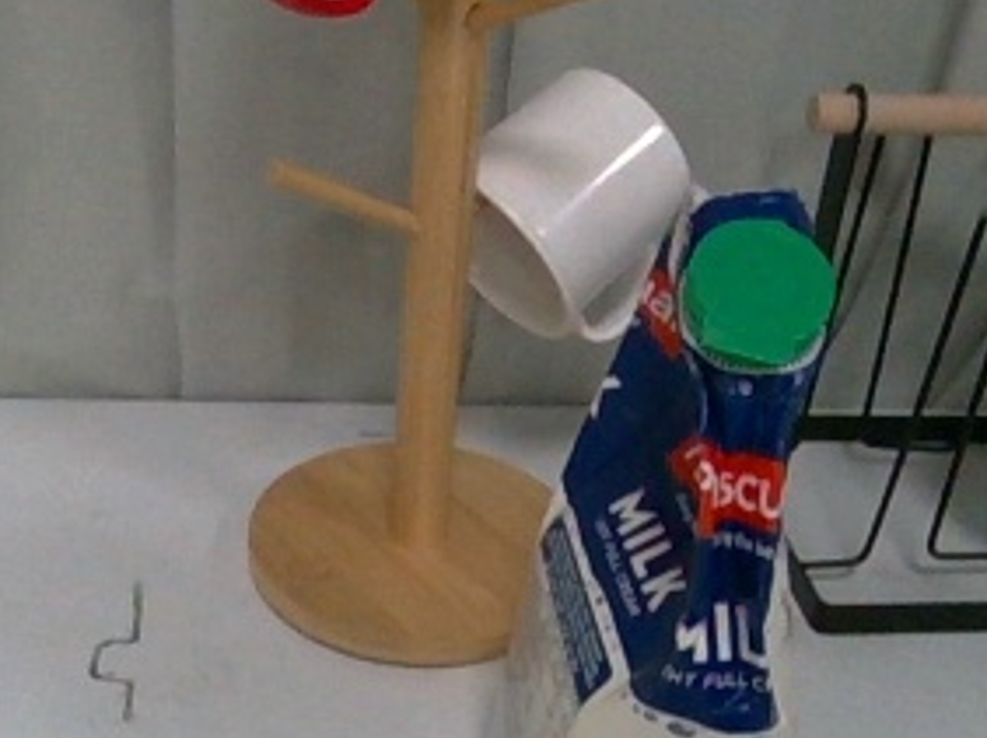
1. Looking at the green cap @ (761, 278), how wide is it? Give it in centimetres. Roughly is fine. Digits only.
3
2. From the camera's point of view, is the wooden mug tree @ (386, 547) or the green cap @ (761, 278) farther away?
wooden mug tree
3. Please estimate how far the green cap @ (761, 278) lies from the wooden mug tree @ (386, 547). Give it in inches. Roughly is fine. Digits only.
10
